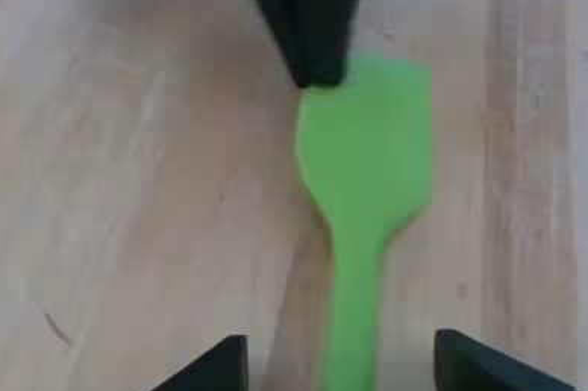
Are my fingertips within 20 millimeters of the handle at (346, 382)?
yes
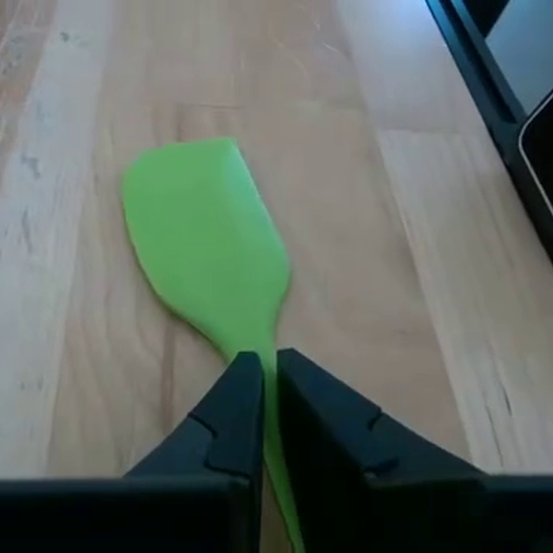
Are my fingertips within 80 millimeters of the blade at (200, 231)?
yes
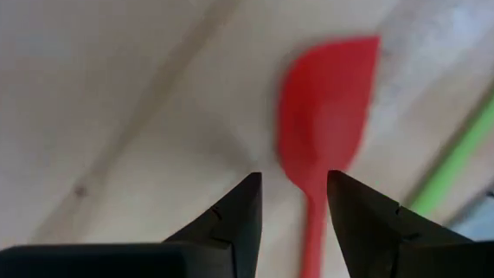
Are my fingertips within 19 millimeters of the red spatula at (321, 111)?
no
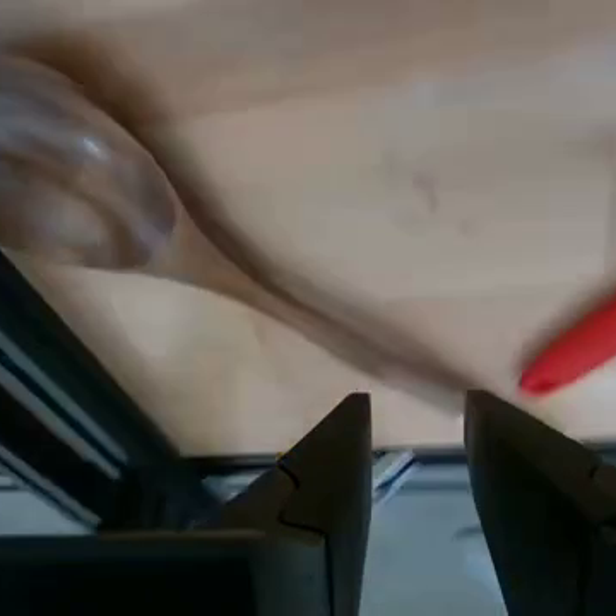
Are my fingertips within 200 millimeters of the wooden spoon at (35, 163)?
yes
